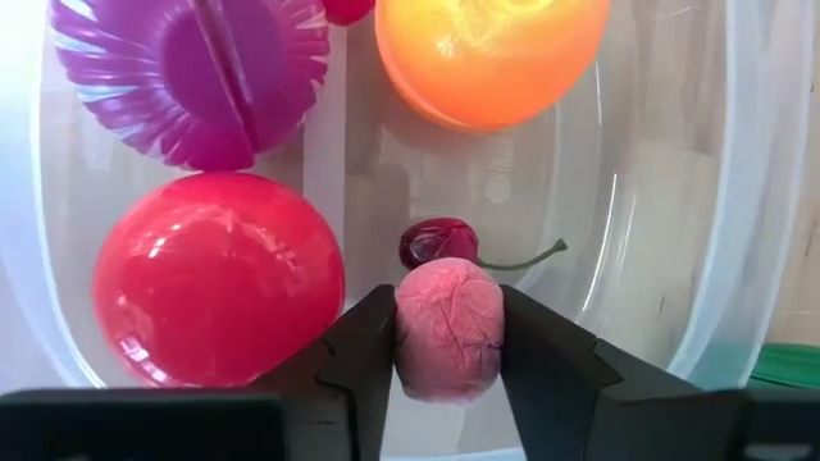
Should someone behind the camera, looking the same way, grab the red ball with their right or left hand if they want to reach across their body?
right
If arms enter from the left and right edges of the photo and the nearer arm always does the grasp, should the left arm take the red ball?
yes
